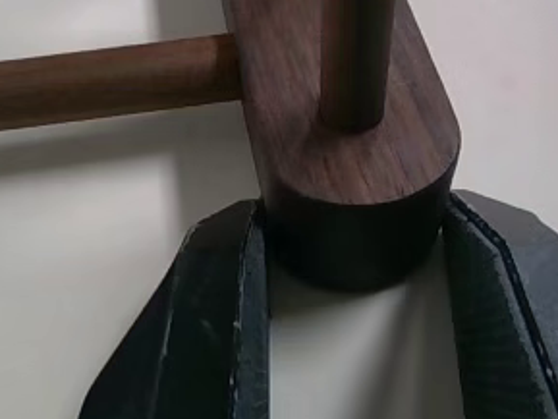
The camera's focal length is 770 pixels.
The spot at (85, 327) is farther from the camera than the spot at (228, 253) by 2.4 centimeters.
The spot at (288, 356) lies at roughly 10.3 centimeters from the camera.
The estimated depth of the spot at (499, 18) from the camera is 13.8 centimeters.
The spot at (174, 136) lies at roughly 12.4 centimeters from the camera.
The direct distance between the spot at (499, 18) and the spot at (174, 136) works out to 6.3 centimeters.
